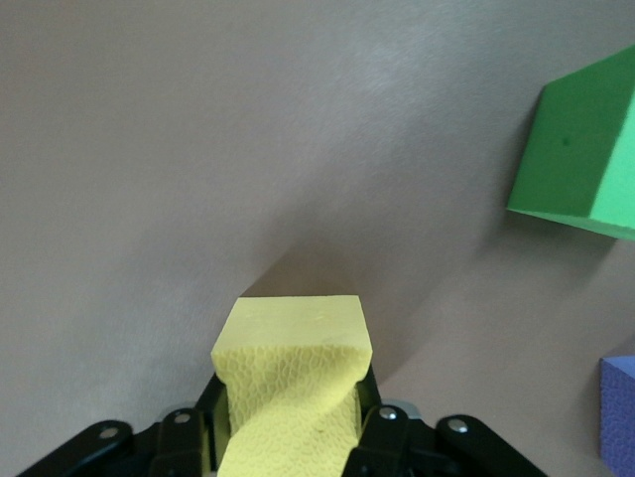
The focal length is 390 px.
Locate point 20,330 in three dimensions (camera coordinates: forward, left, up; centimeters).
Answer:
(19.8, 15.6, -4.7)

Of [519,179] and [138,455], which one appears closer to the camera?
[138,455]

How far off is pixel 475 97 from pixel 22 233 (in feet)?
0.761

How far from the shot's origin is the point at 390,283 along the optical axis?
19.4cm

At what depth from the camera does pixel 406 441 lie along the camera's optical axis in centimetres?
10.4

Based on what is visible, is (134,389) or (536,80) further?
(134,389)

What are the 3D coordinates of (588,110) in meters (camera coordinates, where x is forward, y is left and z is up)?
(0.142, -0.100, 0.048)

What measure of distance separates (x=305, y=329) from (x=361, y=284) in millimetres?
55

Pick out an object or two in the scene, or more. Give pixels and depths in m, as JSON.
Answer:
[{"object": "green cube", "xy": [585, 149], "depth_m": 0.139}, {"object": "yellow block", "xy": [293, 369], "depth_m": 0.135}]

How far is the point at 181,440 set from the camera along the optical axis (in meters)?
0.102

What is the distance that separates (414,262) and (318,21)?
12.3 centimetres

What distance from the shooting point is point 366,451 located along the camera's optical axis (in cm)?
9.1

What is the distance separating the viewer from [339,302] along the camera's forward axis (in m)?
0.178

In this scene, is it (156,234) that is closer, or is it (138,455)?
(138,455)

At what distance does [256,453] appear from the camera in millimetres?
137

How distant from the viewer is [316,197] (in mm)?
187

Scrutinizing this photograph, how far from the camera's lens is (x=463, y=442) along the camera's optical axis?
0.326 ft

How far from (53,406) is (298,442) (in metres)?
0.153
